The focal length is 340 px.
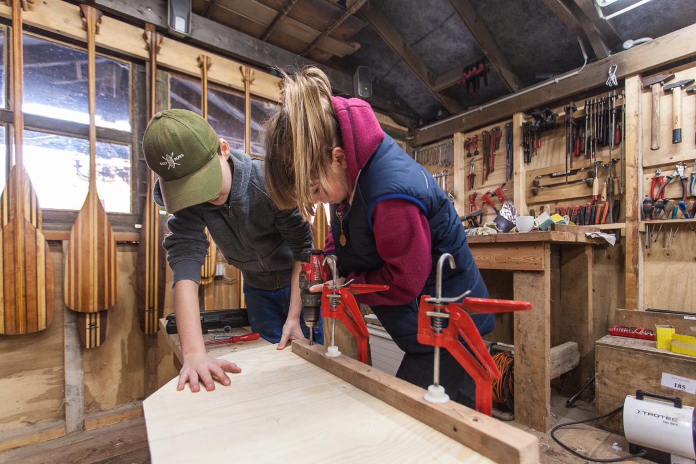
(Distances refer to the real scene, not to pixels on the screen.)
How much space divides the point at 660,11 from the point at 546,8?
66 centimetres

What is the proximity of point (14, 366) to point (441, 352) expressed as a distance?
237 cm

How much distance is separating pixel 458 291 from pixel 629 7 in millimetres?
2286

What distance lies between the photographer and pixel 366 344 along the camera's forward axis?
3.22 feet

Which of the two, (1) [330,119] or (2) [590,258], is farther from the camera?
(2) [590,258]

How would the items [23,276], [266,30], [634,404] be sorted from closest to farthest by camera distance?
[634,404]
[23,276]
[266,30]

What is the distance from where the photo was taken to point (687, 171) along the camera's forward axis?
6.64 ft

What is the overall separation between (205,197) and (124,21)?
215cm

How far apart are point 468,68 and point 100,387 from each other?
3.64 m

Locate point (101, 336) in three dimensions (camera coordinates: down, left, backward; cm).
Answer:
(64, 150, -205)

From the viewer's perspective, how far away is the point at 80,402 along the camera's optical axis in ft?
6.65

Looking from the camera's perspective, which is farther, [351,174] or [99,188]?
[99,188]

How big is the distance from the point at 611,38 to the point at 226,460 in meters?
3.21

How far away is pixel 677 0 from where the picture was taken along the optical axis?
207cm

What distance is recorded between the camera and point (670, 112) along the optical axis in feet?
6.91

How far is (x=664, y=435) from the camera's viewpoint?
4.55 feet

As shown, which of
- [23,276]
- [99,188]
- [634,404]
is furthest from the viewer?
[99,188]

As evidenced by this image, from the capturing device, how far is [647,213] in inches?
82.2

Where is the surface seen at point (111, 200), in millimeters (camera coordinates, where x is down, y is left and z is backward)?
(-207, 1577, -2238)

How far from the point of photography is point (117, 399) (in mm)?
2170

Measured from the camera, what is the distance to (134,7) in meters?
2.25

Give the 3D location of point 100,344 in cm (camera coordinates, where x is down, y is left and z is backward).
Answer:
(70, 154, -210)

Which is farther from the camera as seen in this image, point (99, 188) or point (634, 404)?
point (99, 188)
